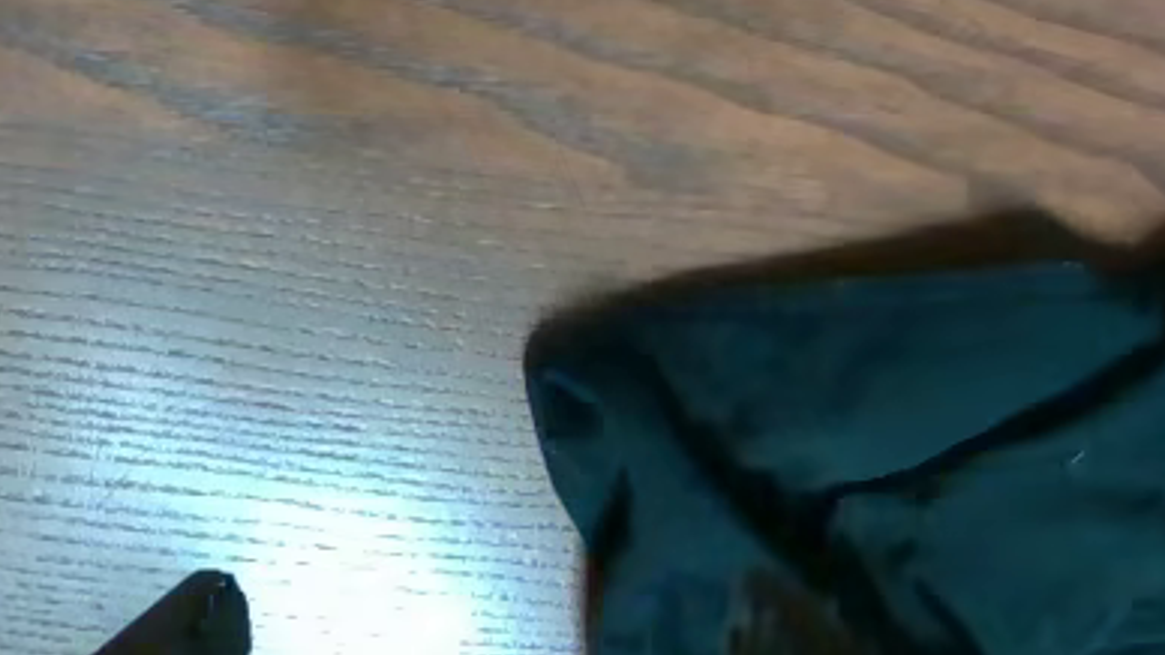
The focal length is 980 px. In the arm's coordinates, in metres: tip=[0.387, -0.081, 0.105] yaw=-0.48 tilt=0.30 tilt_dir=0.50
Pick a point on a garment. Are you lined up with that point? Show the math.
Garment: pixel (1070, 464)
Going straight down, the gripper lands at: (369, 322)
Gap right in the image ~ 0.164 m
Gap up in the image ~ -0.038 m
Image right, in the arm's axes = (cos(yaw), sin(yaw)) = (cos(-0.48), sin(-0.48)) = (0.887, -0.462)
Image up, in the arm's axes = (-sin(yaw), cos(yaw)) = (0.462, 0.887)
Move = gap right * image right + gap up * image up = 0.164 * (0.887, -0.462) + (-0.038) * (0.462, 0.887) = (0.128, -0.109) m
Goal = tip + move = (0.387, -0.081) + (0.128, -0.109) = (0.515, -0.190) m
Distance to move = sqrt(0.128**2 + (-0.109)**2) = 0.168 m
Lined up (within 0.02 m)? 0.168 >= 0.02, so no
